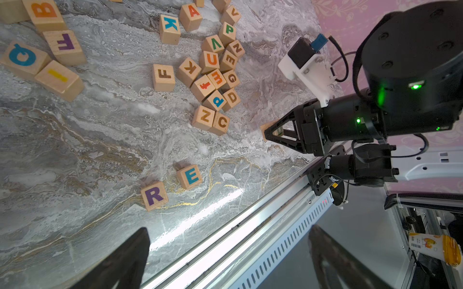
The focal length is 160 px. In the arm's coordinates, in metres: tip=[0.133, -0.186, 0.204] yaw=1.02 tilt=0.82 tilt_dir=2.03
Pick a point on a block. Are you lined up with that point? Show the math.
Block: pixel (60, 80)
Going straight down, the gripper lands at: (169, 197)
Offset right in the image ~ -0.141 m
Offset up in the image ~ 0.138 m
Image right, in the arm's axes = (cos(yaw), sin(yaw)) = (cos(1.02), sin(1.02)) = (0.523, 0.852)
Image up, in the arm's axes = (-sin(yaw), cos(yaw)) = (-0.852, 0.523)
Move = offset right * image right + offset up * image up = -0.141 * (0.523, 0.852) + 0.138 * (-0.852, 0.523) = (-0.191, -0.048) m
Target = tip + move = (0.133, -0.186) + (-0.191, -0.048) = (-0.058, -0.234) m
Distance to move = sqrt((-0.191)**2 + (-0.048)**2) = 0.197 m
Lined up (within 0.02 m)? 0.197 >= 0.02, so no
